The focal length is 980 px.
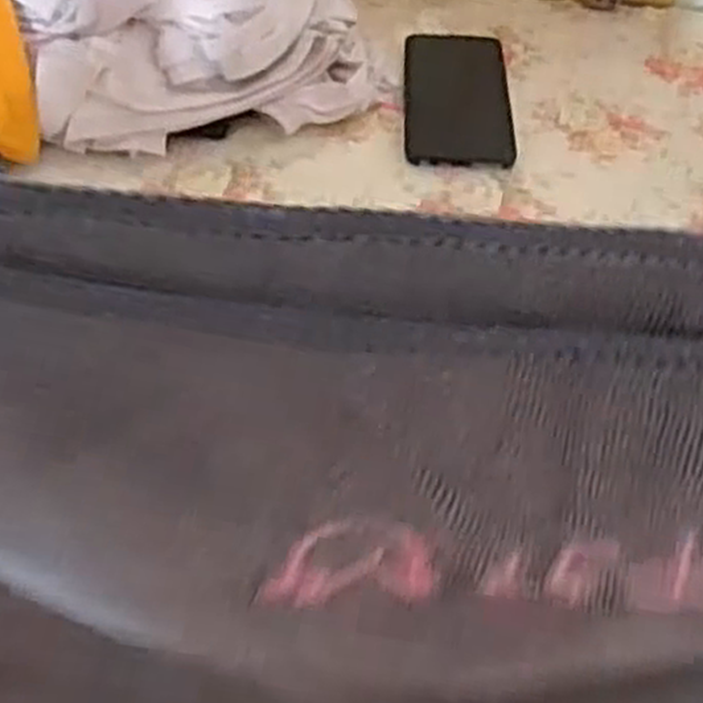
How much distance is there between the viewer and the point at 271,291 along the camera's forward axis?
0.455 ft

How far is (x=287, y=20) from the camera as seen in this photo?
0.684 m

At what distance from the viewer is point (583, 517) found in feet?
0.541

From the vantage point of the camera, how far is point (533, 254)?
0.140m

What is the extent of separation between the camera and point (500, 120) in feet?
2.288

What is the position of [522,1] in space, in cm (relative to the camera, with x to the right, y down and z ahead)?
(15.5, -31.5, 83.3)

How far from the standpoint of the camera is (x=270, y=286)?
0.138m

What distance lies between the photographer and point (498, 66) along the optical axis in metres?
0.734

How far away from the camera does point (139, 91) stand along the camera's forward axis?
657 mm

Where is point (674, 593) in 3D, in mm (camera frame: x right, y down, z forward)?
(58, 42, 177)

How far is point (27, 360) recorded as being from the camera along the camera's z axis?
0.139 metres

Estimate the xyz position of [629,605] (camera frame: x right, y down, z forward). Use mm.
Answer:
(50, 44, 178)
